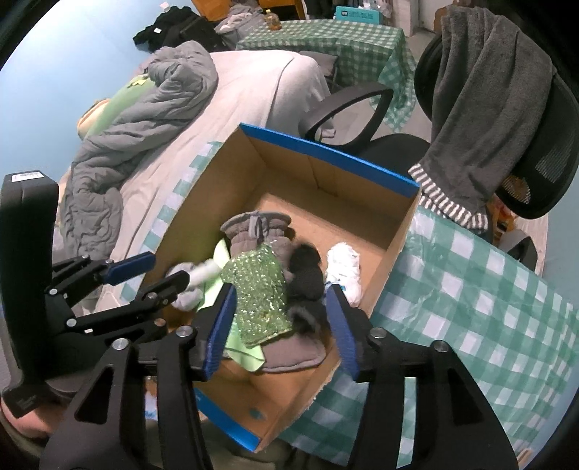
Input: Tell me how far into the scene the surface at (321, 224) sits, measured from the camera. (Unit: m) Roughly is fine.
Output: Roughly 0.30 meters.
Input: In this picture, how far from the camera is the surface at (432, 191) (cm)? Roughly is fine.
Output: It's roughly 45 centimeters from the lens.
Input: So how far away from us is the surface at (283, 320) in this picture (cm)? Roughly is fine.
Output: Estimated at 24 centimeters.
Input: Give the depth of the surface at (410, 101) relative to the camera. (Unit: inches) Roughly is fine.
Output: Depth: 42 inches.
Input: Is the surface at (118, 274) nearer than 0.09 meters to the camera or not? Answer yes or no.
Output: No.
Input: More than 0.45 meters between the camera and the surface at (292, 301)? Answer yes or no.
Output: No.
